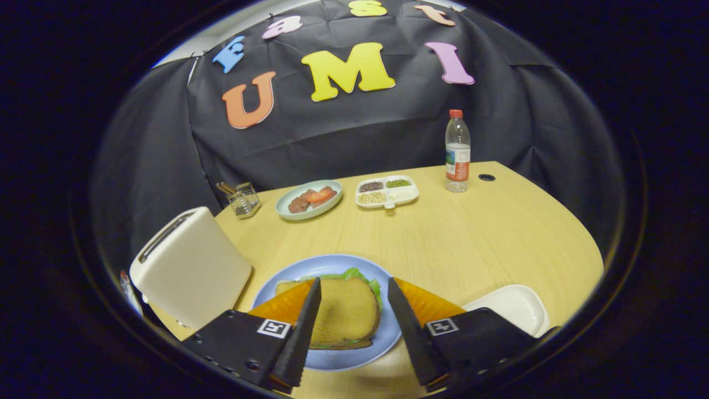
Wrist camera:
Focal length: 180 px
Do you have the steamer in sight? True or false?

False

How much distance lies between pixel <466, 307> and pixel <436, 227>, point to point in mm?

192

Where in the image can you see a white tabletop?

No white tabletop visible

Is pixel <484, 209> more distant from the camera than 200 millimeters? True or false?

True

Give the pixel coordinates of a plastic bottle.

<457, 151>

